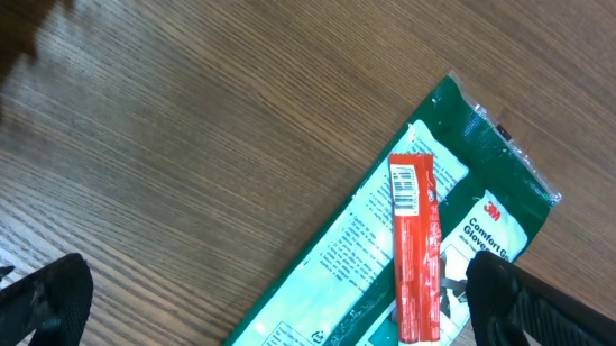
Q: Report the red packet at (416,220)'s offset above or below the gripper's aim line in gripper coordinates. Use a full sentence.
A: The up/down offset of the red packet at (416,220) from the tool axis, in the gripper's frame, is 71 mm down.
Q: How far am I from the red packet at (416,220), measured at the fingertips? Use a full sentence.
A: The straight-line distance between the gripper tips and the red packet at (416,220) is 158 mm.
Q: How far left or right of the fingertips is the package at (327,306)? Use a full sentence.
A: To line the gripper up with the package at (327,306), it needs to move 29 mm to the right.
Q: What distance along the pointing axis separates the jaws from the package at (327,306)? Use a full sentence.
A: Only counting the approach direction, the package at (327,306) is forward of the fingertip plane by 92 mm.
